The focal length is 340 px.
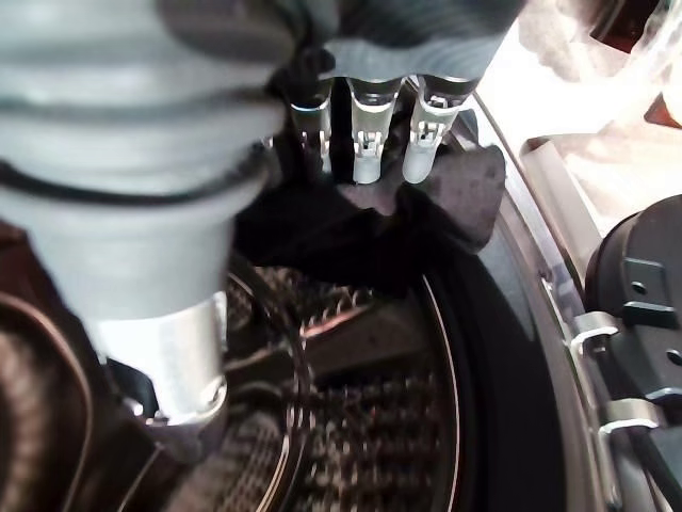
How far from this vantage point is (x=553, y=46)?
52.3cm

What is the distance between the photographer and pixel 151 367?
0.062 metres

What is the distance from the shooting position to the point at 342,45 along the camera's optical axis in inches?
2.69

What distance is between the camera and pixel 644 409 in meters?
0.171

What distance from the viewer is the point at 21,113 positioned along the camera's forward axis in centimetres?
3.6

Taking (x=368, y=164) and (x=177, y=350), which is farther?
(x=368, y=164)

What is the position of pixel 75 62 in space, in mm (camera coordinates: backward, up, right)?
(-33, 21, -25)

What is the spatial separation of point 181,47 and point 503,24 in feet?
0.216

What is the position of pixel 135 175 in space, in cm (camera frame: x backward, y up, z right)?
(-4.1, 1.2, -2.3)

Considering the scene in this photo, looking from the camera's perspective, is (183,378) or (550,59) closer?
(183,378)

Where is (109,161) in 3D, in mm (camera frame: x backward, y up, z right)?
(-39, 13, -25)

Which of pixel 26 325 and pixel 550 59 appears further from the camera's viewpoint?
pixel 550 59

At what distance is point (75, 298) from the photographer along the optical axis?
0.054m

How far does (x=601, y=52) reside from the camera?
0.524 metres

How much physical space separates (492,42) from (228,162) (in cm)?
6.4

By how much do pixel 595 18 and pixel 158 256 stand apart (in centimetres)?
71.8

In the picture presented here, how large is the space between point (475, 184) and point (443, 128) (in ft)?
0.210

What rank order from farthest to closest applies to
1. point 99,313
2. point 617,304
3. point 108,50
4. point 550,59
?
point 550,59 > point 617,304 > point 99,313 > point 108,50

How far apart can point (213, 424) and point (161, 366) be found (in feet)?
0.081

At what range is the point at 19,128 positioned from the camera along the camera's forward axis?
0.122 ft

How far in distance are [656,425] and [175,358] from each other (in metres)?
0.225

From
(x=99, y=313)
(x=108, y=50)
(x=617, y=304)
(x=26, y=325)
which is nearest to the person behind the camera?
(x=108, y=50)

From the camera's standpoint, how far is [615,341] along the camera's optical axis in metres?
0.201
